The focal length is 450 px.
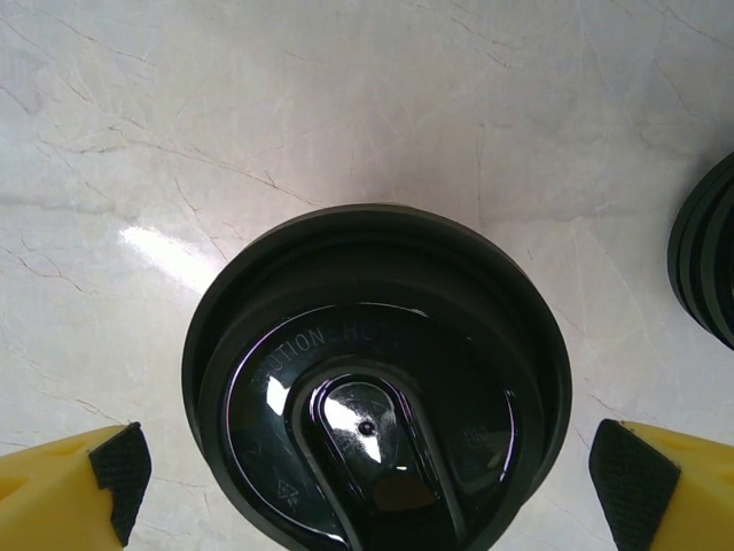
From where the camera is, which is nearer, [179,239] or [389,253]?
[389,253]

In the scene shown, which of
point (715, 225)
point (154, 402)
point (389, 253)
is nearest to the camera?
point (389, 253)

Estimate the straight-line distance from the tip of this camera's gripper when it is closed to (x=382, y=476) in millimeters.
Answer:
9

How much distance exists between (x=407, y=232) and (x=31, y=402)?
258mm

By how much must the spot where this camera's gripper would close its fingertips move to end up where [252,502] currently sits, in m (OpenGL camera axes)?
(-0.027, -0.018, -0.014)

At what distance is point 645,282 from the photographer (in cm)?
19.8

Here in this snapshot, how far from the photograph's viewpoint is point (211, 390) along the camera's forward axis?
0.304 feet

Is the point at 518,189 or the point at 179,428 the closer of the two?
the point at 518,189

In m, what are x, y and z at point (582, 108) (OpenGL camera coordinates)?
(0.088, 0.067, -0.179)

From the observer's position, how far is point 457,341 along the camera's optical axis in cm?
8.4

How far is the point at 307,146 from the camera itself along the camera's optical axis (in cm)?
19.3

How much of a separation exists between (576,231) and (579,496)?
143 mm

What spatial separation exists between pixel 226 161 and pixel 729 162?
0.20 metres

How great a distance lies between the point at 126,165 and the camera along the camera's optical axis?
0.662 ft

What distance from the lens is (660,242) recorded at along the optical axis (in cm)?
19.2

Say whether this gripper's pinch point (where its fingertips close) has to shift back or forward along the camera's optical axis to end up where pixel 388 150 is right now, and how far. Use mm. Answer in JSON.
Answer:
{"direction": "forward", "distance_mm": 98}

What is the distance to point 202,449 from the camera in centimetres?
10.6

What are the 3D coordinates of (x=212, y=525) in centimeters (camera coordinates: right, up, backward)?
(-8.8, -14.6, -26.3)

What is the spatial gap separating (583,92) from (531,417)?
0.14 metres

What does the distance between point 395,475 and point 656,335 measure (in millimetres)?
169

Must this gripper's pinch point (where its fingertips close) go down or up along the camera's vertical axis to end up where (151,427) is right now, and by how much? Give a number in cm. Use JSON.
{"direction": "down", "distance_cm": 4.7}

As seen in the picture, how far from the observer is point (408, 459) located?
9.5cm

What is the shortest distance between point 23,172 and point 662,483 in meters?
0.26

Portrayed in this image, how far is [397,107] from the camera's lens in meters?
0.18

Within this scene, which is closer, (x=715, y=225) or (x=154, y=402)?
(x=715, y=225)

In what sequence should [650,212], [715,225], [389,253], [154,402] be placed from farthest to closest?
1. [154,402]
2. [650,212]
3. [715,225]
4. [389,253]

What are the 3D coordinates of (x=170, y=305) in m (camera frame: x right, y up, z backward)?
(-0.094, -0.014, -0.221)
